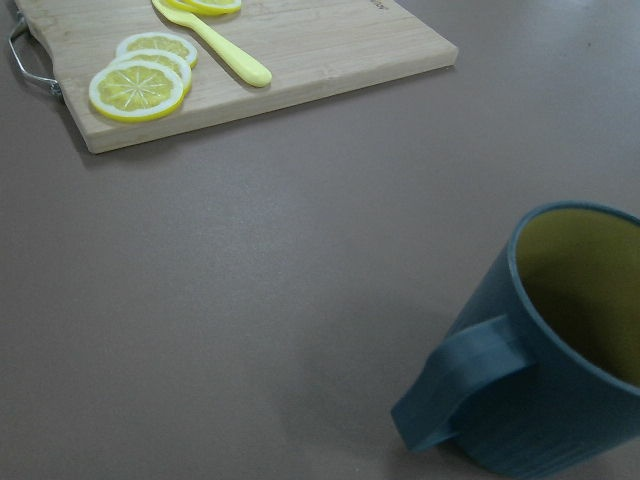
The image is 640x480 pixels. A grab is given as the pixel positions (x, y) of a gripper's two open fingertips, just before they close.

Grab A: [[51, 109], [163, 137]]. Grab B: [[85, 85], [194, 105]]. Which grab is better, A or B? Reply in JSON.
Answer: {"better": "B", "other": "slips"}

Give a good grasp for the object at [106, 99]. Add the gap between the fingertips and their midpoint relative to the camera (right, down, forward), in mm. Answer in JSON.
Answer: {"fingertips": [[84, 78], [203, 97]], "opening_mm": 80, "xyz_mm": [-119, -105, 315]}

